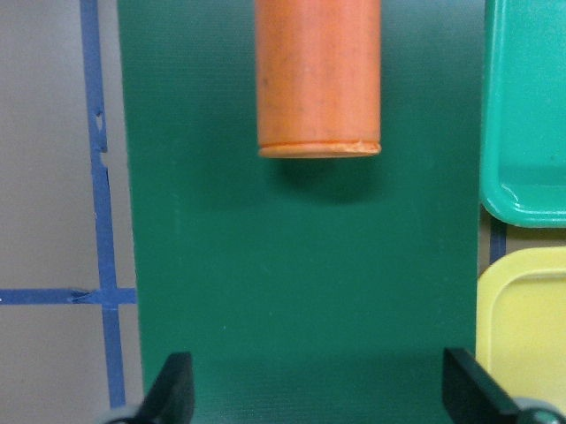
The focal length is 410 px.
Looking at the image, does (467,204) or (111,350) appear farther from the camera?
(111,350)

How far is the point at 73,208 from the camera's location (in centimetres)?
24.5

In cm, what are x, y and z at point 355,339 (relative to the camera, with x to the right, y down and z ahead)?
(3.1, 5.7, 18.4)

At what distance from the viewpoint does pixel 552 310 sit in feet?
0.830

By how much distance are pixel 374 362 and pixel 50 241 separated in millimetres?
198

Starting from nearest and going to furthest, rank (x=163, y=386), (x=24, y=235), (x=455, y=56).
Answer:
(x=163, y=386) → (x=455, y=56) → (x=24, y=235)

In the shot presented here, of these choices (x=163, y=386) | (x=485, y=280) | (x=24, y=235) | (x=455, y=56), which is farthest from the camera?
(x=24, y=235)

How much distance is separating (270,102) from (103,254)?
16.1 cm

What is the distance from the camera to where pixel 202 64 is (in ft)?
0.554

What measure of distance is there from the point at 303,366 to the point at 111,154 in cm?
16.1

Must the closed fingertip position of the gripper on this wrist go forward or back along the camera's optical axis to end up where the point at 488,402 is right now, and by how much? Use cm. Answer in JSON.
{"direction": "back", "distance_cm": 4.9}

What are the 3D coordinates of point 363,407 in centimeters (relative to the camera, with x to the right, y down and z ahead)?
(3.6, 8.9, 18.8)

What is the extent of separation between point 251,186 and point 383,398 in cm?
11.3

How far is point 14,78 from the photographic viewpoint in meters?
0.236

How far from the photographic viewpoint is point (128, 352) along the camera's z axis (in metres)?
0.255

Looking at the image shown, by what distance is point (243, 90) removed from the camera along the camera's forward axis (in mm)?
171

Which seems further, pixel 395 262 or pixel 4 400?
pixel 4 400

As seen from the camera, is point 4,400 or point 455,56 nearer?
point 455,56

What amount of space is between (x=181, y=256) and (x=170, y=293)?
17mm

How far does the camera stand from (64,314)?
25.2 centimetres

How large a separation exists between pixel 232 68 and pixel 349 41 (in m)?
0.054

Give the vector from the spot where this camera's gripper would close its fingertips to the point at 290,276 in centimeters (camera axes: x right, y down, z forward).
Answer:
(-0.9, -3.0, 2.0)

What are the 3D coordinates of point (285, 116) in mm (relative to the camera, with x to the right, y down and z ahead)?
(0, -33, 141)

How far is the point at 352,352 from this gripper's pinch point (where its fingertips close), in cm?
3.1

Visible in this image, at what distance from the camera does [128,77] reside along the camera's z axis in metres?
0.167

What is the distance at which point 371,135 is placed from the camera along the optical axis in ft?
0.482

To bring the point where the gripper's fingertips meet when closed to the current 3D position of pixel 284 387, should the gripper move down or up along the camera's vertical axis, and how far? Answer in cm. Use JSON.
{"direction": "down", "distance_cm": 2.2}
